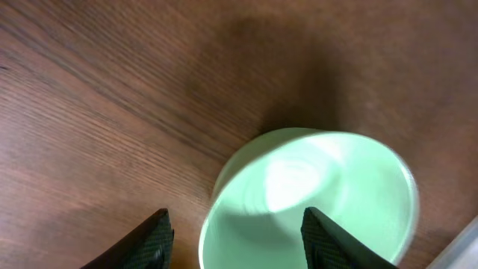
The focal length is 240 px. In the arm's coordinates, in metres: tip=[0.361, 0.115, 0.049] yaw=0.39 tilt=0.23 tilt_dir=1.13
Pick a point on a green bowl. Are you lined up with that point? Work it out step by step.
Green bowl: at (301, 168)
Going straight down, the gripper lands at: (221, 159)
Offset right in the picture ≈ 0.052 m
Offset up in the picture ≈ -0.007 m
Picture right, in the arm's axes = (cos(yaw), sin(yaw)) = (cos(0.39), sin(0.39)) = (0.925, 0.380)
Picture up, in the arm's axes = (-sin(yaw), cos(yaw)) = (-0.380, 0.925)
Move = offset right × picture right + offset up × picture up = 0.052 × (0.925, 0.380) + (-0.007) × (-0.380, 0.925) = (0.051, 0.013) m
New position = tip + move = (0.361, 0.115) + (0.051, 0.013) = (0.412, 0.128) m
Distance to move = √(0.051² + 0.013²) = 0.053 m
Lined up (within 0.02 m)? 0.053 ≥ 0.02, so no
